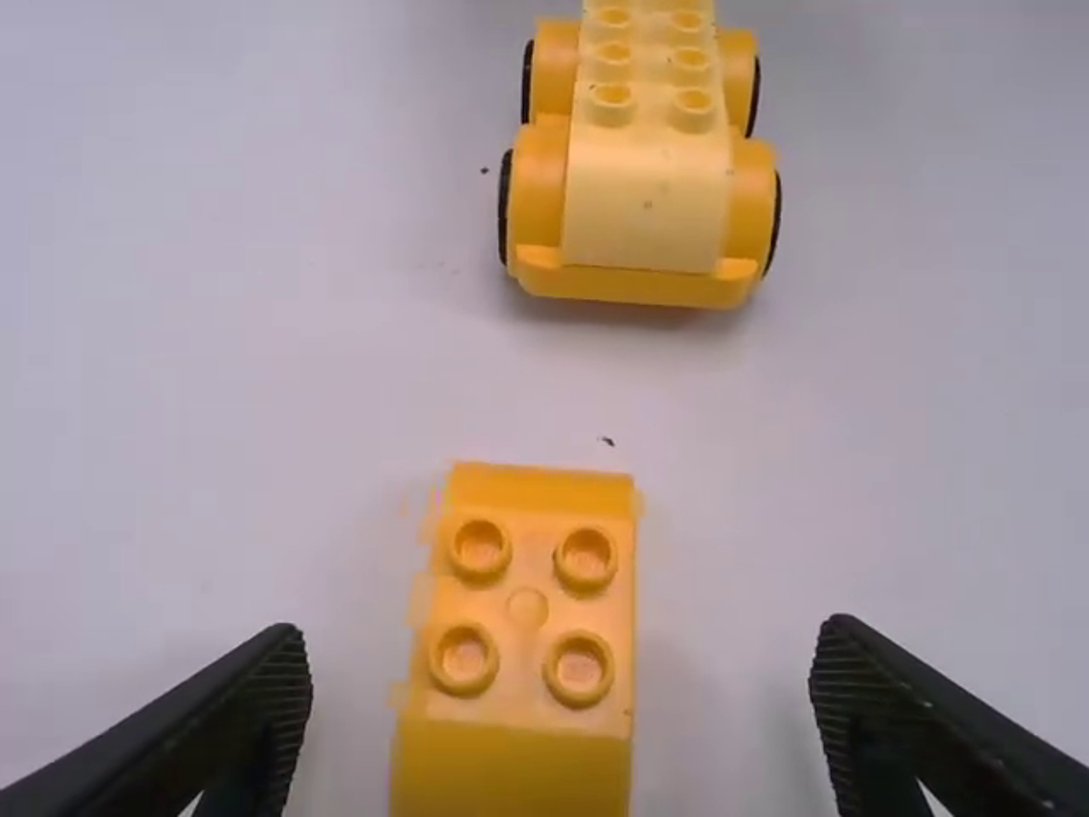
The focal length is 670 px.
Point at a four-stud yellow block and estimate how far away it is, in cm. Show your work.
Position in the image: (524, 639)
Edge pixels: (416, 638), (635, 648)
Span in pixels = √((635 - 416)² + (648 - 638)²) = 219 px
Actual span ≈ 3.0 cm
Distance = focal length × actual span / span in pixels = 670 × 3.0 / 219 = 9.2 cm
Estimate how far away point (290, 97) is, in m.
0.201
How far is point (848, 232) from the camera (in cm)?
17.6
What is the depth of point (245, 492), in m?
0.129
